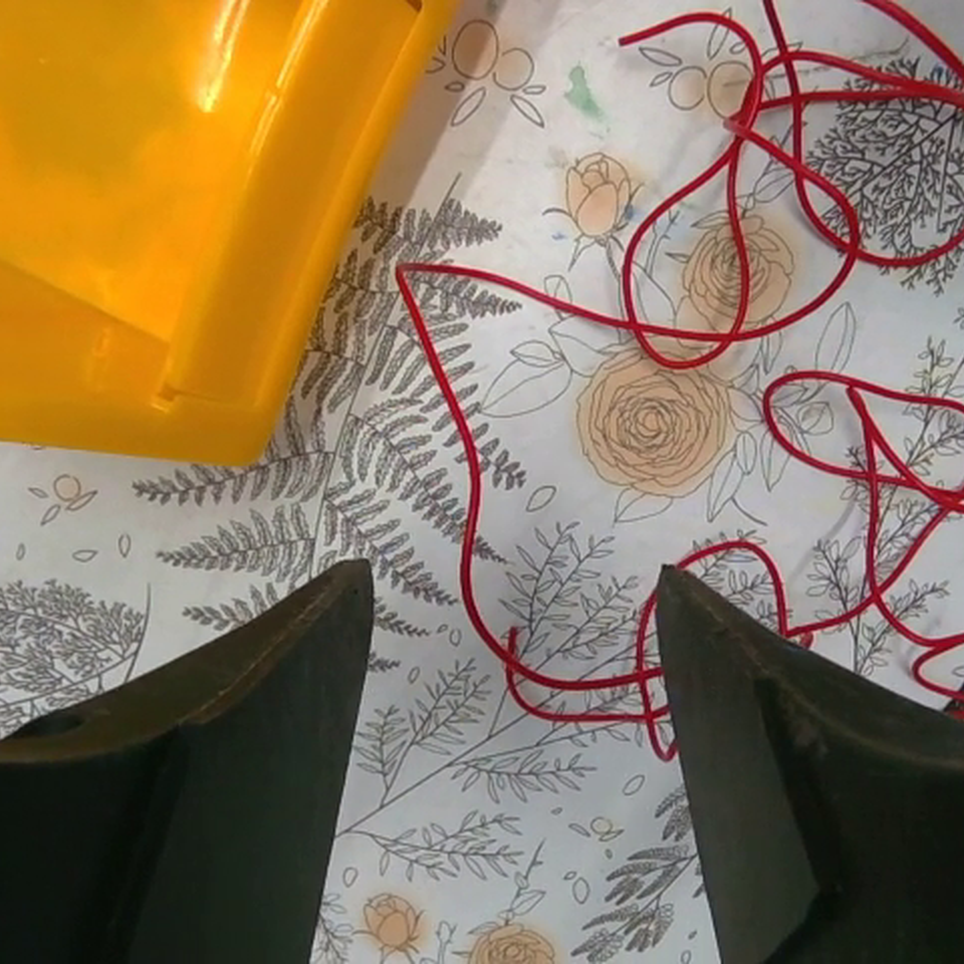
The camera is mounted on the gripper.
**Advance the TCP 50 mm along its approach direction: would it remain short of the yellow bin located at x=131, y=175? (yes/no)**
yes

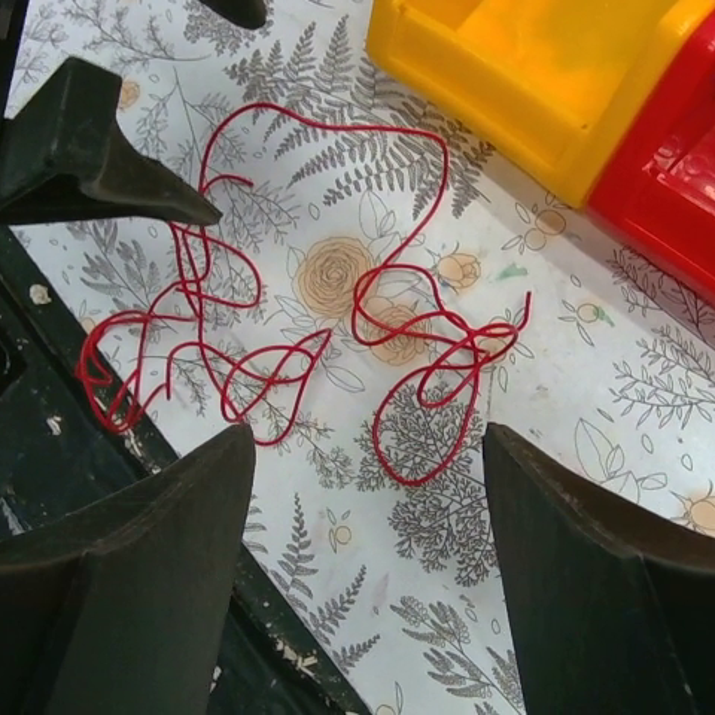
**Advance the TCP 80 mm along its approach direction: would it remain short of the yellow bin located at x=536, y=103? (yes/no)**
yes

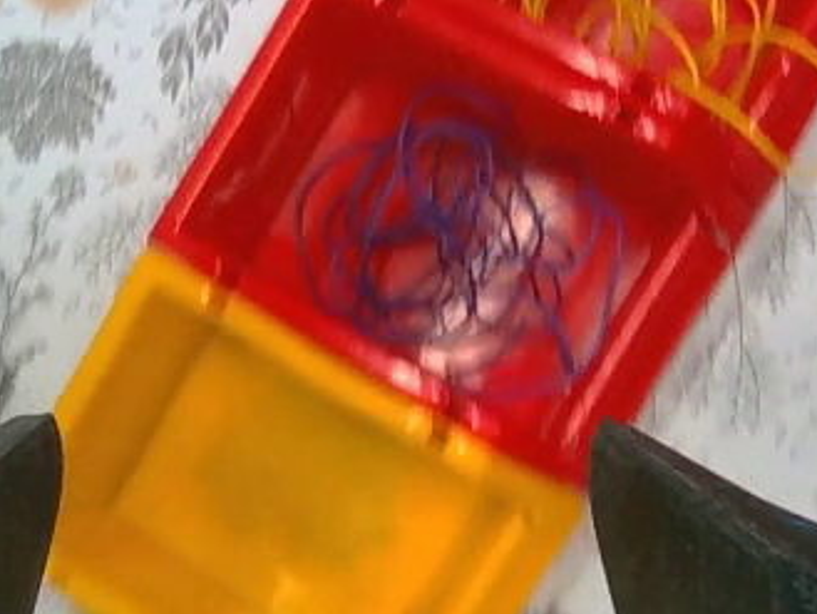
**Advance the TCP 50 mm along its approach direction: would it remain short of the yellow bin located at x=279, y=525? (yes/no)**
yes

